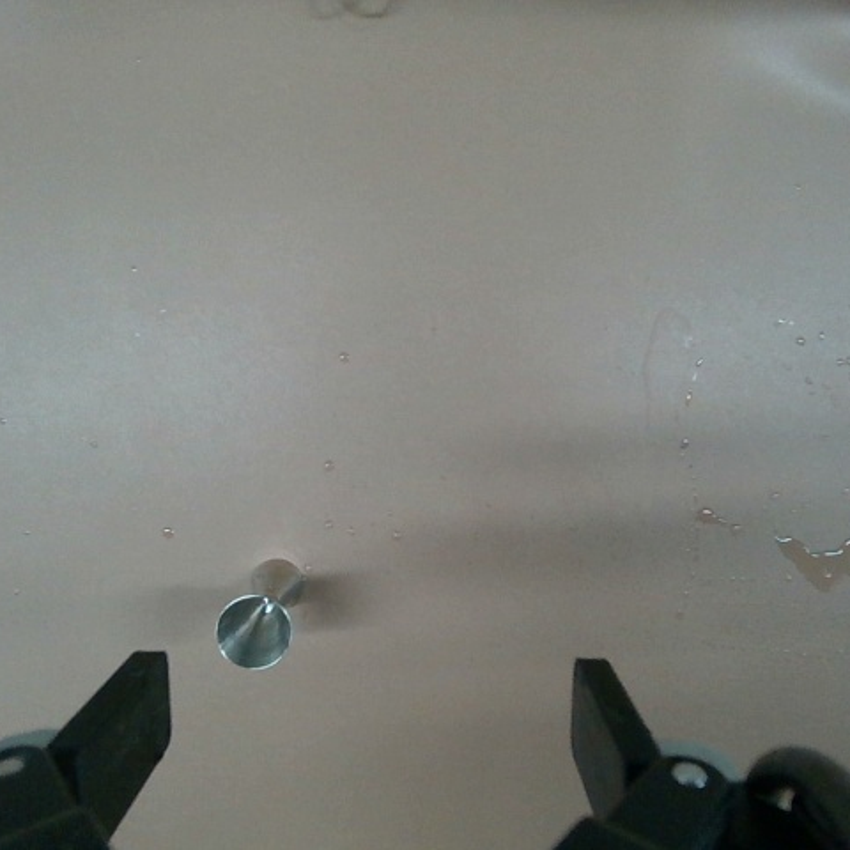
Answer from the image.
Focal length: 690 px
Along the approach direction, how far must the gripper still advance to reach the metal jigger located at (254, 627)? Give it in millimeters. Roughly 264 mm
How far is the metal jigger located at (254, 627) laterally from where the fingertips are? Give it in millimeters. Left by 92 mm
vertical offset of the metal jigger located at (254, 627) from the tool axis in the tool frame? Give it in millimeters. Down by 85 mm
